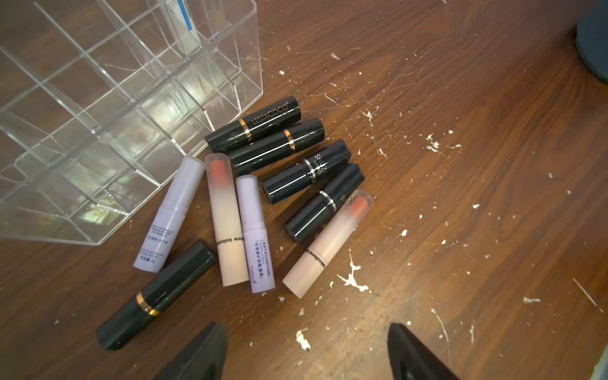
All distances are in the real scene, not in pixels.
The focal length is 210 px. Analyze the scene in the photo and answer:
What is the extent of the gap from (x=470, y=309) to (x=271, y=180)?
0.648ft

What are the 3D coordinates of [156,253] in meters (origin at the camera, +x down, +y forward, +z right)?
(0.030, 0.146, -0.101)

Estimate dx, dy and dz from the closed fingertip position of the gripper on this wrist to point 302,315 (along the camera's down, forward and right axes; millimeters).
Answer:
(28, 69, -2)

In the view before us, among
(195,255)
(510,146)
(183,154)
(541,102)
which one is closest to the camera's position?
(195,255)

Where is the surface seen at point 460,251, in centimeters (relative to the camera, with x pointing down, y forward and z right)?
(3.8, 19.4, 14.2)

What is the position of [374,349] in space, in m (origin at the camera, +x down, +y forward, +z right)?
(0.104, 0.166, 0.055)

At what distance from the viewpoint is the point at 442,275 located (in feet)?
0.613

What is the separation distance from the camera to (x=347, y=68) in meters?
0.221

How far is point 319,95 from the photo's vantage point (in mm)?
210

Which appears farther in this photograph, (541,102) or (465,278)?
(541,102)

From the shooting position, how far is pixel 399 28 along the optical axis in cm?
24.4

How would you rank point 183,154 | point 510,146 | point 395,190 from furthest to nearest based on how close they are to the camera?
point 510,146
point 395,190
point 183,154

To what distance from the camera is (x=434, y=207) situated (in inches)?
7.87

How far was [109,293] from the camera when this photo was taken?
15.1 centimetres

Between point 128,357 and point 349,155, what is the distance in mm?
211

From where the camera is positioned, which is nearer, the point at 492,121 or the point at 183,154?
the point at 183,154

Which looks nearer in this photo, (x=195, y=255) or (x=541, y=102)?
(x=195, y=255)

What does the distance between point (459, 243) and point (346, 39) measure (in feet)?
0.738

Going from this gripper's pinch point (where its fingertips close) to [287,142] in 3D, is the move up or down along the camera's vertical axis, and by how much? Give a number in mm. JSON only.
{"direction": "up", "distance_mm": 99}

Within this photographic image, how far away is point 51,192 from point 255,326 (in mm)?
141

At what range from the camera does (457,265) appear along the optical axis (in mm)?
191

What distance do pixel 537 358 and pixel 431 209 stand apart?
0.482 feet

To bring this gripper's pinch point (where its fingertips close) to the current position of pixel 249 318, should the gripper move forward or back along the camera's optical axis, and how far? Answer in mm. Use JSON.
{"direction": "forward", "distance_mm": 64}

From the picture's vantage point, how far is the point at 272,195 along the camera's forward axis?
166 millimetres

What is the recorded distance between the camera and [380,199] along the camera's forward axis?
0.194 m

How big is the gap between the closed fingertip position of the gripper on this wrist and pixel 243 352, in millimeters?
87

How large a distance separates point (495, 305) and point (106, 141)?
0.309 metres
